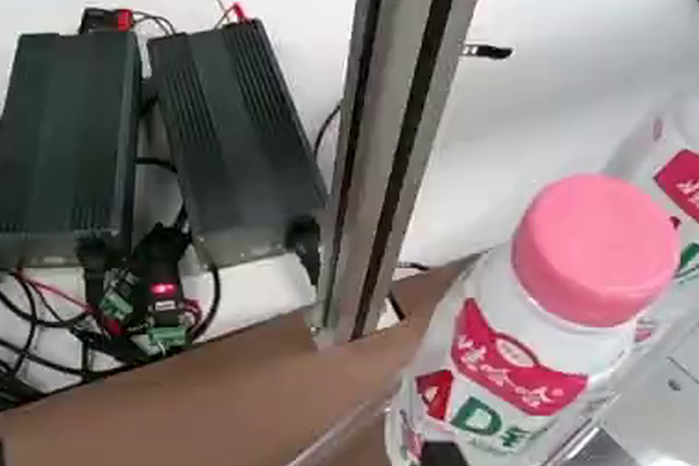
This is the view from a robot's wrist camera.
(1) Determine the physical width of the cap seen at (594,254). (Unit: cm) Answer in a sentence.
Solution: The width across the cap seen at (594,254) works out to 3.9cm.
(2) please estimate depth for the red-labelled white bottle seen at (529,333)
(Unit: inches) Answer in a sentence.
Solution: In camera coordinates, the red-labelled white bottle seen at (529,333) has a depth of 8.2in.
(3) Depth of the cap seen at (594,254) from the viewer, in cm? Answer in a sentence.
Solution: Measured from the camera, the cap seen at (594,254) is 18.8cm away.
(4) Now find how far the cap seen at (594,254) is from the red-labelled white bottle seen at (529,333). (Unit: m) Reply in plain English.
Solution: Straight-line distance, the red-labelled white bottle seen at (529,333) to the cap seen at (594,254): 0.033m.
